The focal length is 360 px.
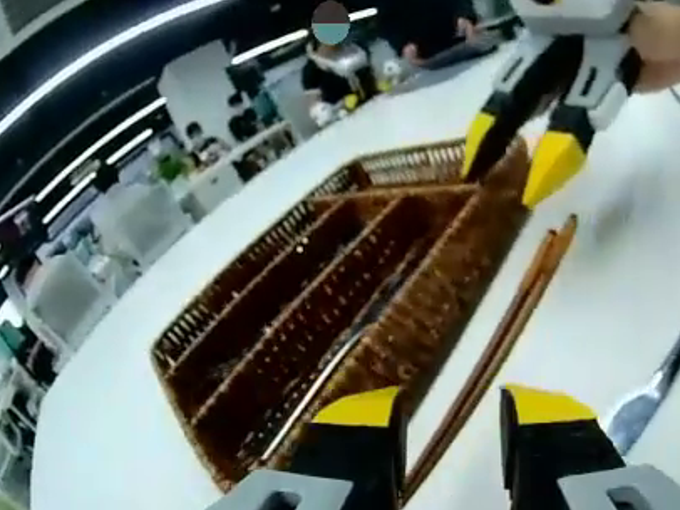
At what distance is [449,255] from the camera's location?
8.17 inches

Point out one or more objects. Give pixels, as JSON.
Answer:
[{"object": "wicker tray", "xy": [206, 329]}]

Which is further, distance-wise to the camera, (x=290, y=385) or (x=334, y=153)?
(x=334, y=153)

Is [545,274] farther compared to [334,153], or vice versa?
[334,153]

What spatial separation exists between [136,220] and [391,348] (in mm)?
1953

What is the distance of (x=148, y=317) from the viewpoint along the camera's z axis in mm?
552

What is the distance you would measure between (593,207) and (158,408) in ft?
1.480

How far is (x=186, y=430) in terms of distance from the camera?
18.2 centimetres

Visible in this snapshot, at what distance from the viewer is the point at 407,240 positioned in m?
0.294

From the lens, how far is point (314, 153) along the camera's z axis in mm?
895

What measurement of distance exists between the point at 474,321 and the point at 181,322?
0.906 feet

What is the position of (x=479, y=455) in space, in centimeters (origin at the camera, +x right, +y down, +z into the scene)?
(5.9, 9.5, 13.8)

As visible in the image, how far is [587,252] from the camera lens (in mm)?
194

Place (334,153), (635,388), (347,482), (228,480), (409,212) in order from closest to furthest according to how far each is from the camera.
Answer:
(347,482) → (635,388) → (228,480) → (409,212) → (334,153)

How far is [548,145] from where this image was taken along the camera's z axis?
0.543ft

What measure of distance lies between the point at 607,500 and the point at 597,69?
0.705ft

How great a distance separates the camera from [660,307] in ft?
0.430

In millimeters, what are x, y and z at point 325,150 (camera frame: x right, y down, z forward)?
(-42, -258, 863)
